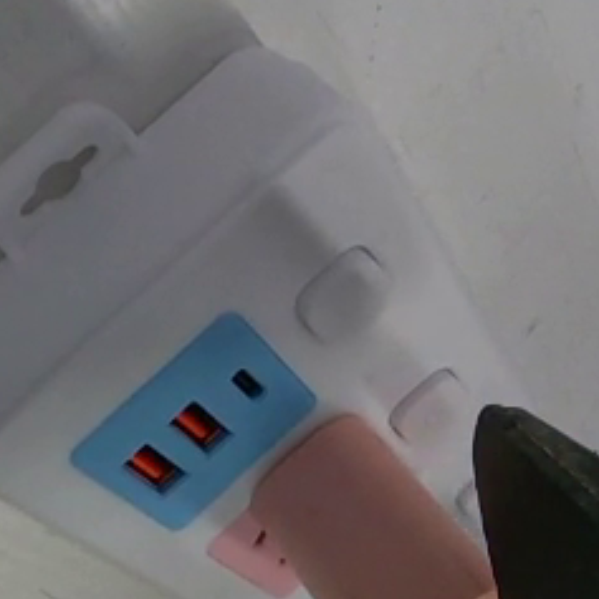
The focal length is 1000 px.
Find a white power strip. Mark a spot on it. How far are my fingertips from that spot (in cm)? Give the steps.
Where the fingertips would meet: pixel (200, 427), depth ≈ 14.9 cm
White power strip: pixel (223, 279), depth ≈ 14.2 cm
Forward = object depth − fingertip depth = 14.2 − 14.9 = -0.7 cm
Right of the fingertips ≈ 0.4 cm
Down from the fingertips ≈ -2.2 cm
Straight-line distance = √(forward² + right² + down²) = √((-0.7)² + 0.4² + (-2.2)²) = 2.3 cm
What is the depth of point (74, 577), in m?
0.212
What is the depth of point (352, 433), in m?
0.167
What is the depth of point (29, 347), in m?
0.141
